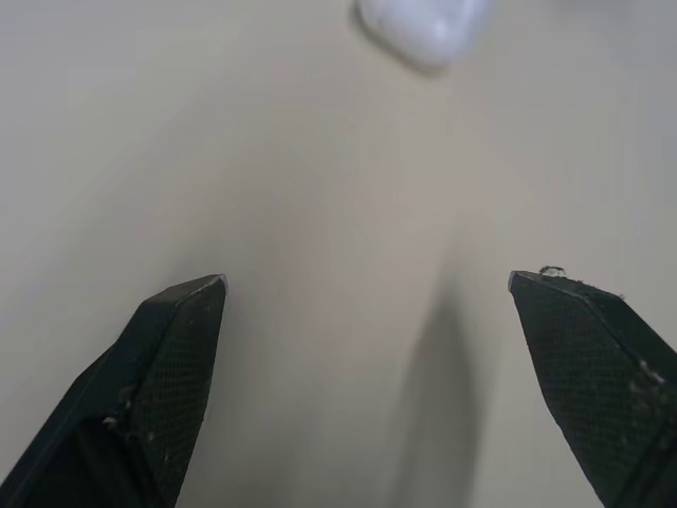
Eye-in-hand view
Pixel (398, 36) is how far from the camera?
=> 17.1 cm
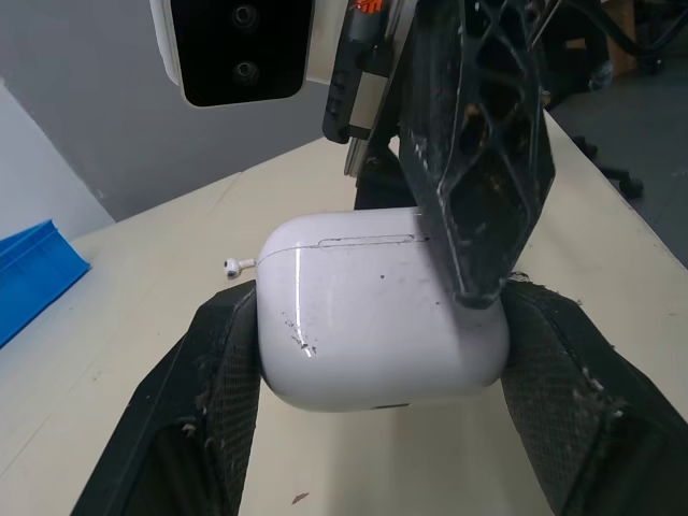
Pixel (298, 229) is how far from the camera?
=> 9.0 cm
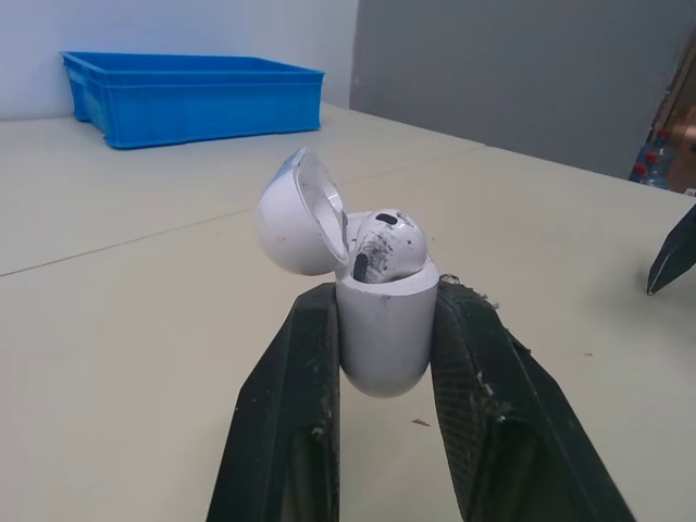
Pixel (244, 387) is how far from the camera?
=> 6.6 cm
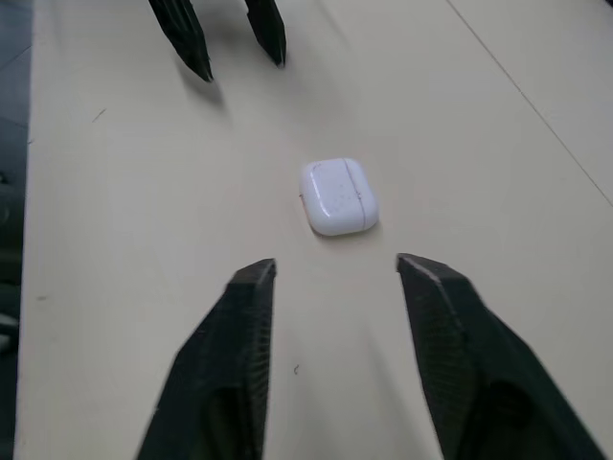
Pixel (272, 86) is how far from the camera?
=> 29.5 cm
